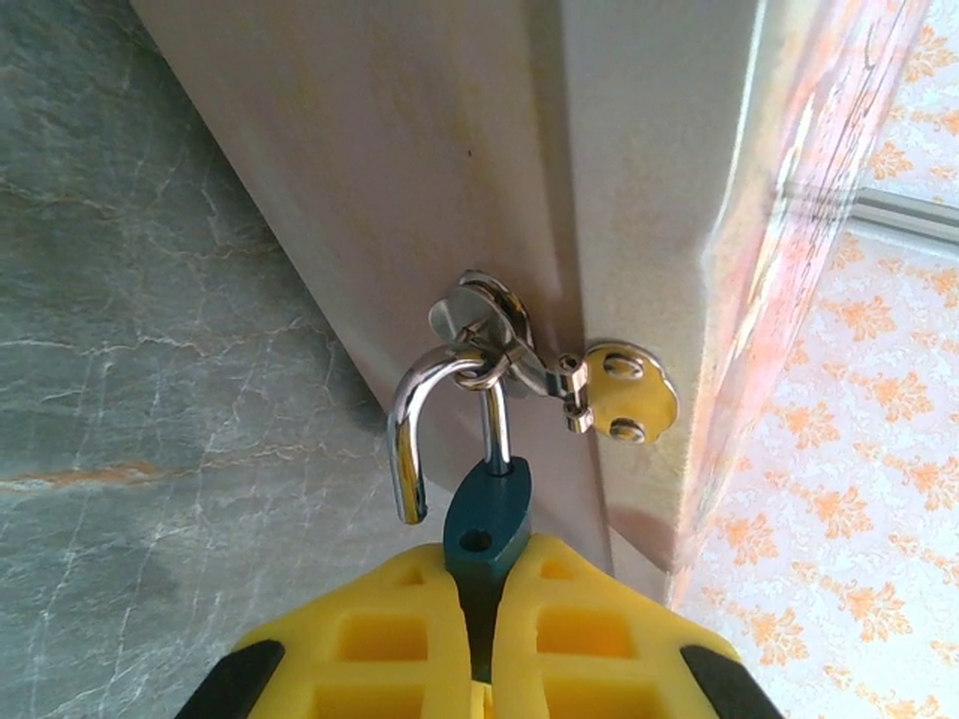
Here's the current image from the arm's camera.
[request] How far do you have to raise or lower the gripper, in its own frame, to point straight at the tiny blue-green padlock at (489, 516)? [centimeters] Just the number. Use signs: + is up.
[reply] 1.6
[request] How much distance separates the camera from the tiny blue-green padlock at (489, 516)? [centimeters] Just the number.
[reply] 8.3
